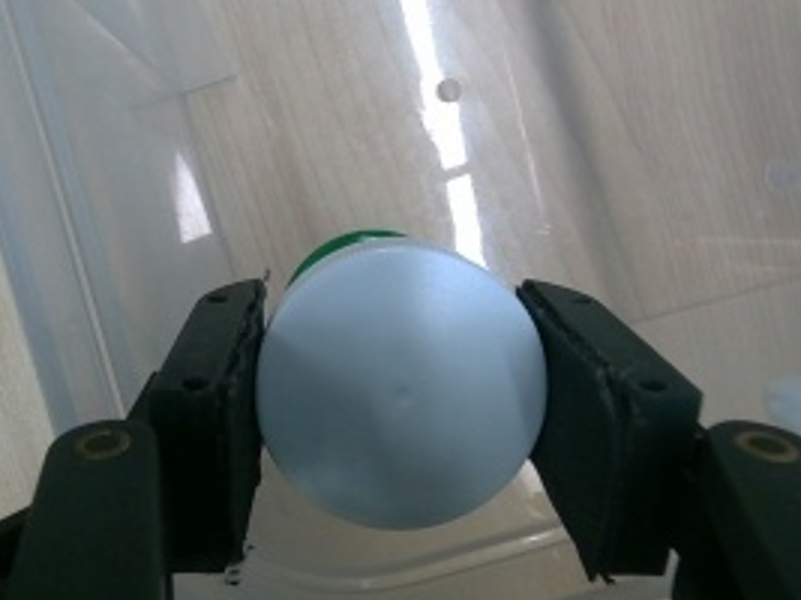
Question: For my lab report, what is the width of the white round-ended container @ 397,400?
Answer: 3.8 cm

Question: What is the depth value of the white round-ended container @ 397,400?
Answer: 8.5 cm

